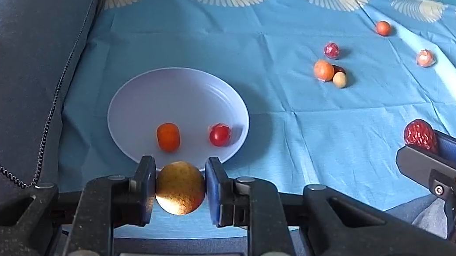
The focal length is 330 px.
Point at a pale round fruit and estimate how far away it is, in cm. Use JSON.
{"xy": [180, 189], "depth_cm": 12.7}
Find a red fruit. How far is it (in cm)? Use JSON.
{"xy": [219, 135], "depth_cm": 43.0}
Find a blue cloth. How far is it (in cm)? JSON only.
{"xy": [312, 131], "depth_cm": 46.7}
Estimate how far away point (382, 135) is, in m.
0.46
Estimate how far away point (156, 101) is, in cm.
49.4
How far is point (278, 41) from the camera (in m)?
0.64
